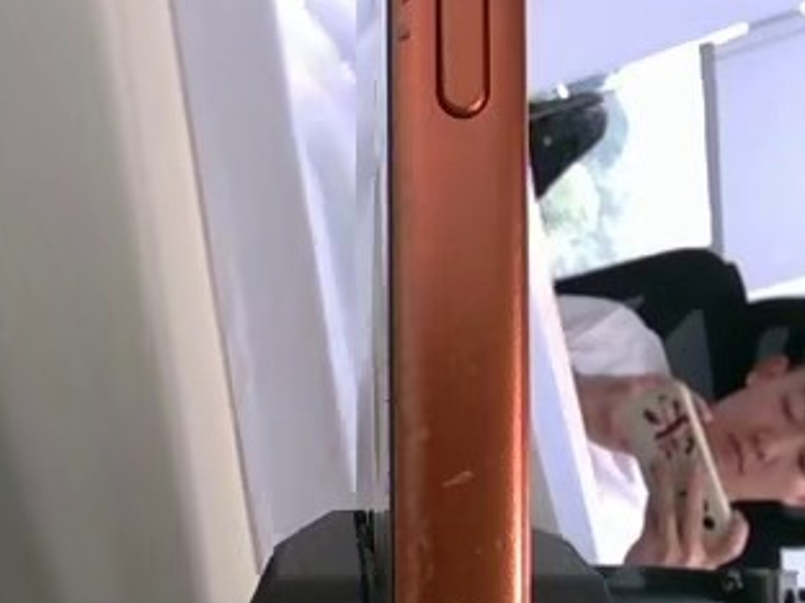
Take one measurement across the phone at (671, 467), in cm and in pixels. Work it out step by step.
Physical span: about 6.1 cm
Opposite edges: (647, 480), (707, 450)
Span in the image = sqrt((707 - 647)^2 + (480 - 450)^2) = 67 px
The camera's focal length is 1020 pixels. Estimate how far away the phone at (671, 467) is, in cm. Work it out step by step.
Distance from the camera = focal length * physical span / span in the image = 1020 * 6.1 / 67 = 92.9 cm
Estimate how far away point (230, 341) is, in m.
0.206
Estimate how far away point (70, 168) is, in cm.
16.2
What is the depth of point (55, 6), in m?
0.168
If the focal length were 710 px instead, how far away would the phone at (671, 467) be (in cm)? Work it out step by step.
Distance from the camera = focal length * physical span / span in the image = 710 * 6.1 / 67 = 64.6 cm
